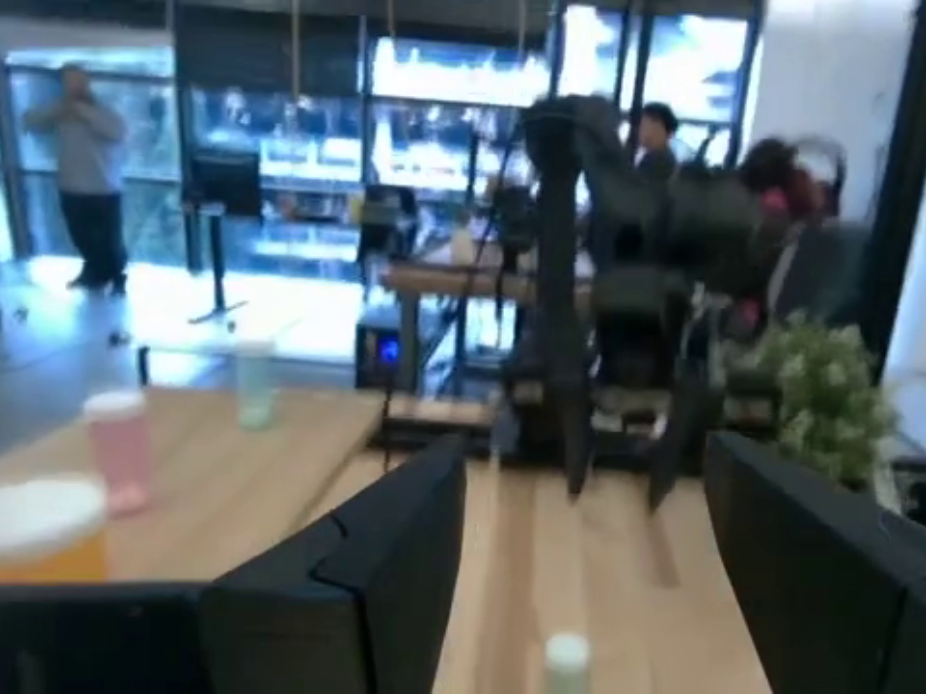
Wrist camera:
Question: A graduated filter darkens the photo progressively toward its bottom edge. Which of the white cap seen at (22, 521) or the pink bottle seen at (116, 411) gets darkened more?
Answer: the white cap

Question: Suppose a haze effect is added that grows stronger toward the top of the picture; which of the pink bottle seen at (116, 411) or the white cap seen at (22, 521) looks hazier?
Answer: the pink bottle

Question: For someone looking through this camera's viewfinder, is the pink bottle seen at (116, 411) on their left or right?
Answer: left

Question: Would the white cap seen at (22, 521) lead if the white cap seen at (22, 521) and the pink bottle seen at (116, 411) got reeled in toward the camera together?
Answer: yes

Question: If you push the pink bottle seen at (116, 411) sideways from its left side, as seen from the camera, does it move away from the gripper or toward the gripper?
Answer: toward the gripper

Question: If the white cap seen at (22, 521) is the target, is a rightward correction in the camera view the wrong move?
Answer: yes

